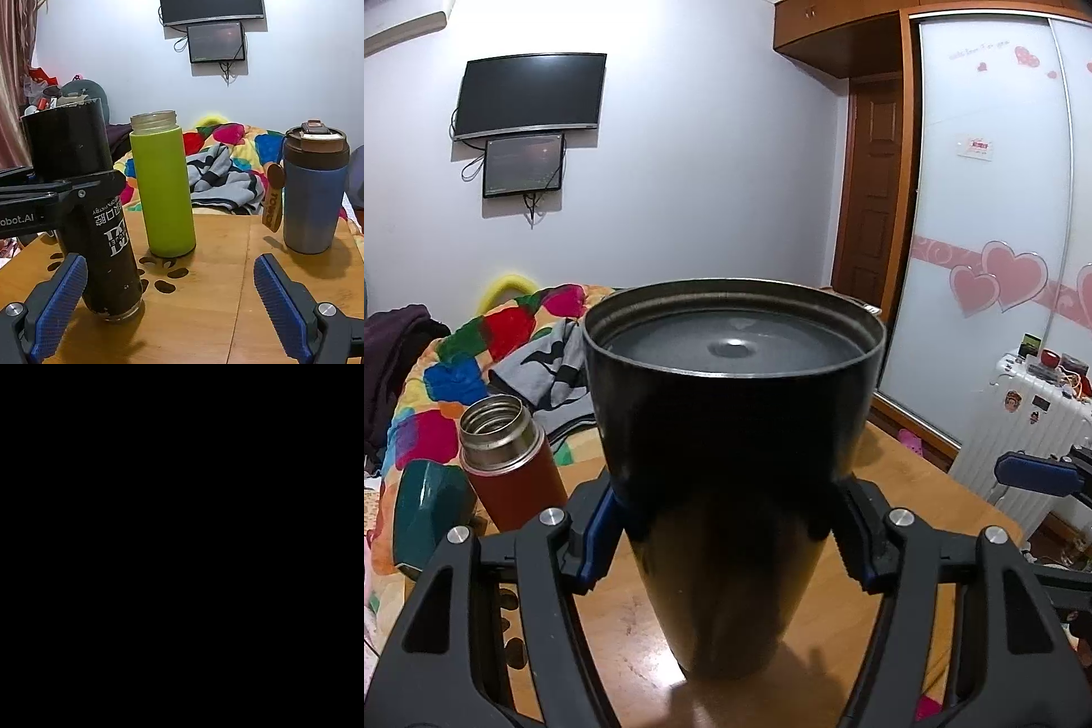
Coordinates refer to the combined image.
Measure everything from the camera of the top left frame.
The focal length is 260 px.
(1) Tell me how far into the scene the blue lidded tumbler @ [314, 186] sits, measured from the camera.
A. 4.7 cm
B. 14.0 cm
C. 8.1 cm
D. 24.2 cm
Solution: D
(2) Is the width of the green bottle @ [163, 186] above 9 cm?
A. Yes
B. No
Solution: B
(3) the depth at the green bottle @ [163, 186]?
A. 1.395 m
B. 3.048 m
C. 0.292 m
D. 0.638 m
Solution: C
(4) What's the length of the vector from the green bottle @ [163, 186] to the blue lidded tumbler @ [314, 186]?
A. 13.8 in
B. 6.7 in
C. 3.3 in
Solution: B
